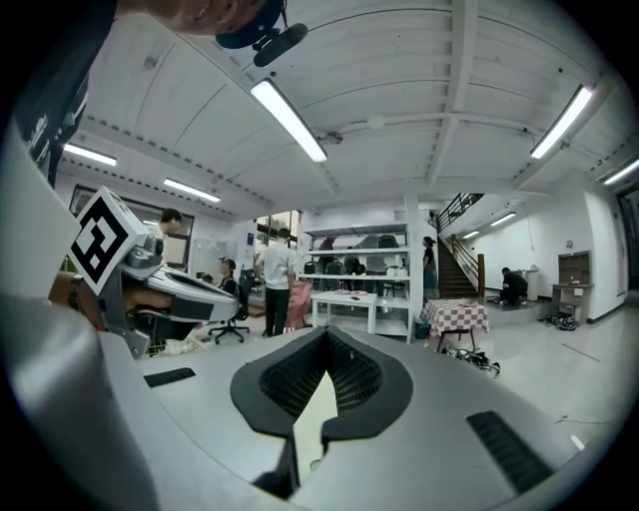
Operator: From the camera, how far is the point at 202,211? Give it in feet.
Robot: It's about 11.9ft away.
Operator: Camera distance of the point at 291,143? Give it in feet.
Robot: It's 5.3ft away.
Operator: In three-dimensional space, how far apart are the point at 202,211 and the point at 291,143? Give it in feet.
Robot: The distance is about 12.7ft.
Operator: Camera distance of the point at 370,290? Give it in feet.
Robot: Approximately 9.6ft.
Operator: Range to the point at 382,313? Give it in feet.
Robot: It's roughly 9.3ft from the lens.
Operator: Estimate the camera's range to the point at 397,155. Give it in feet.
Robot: The camera is 6.4ft from the point at 397,155.
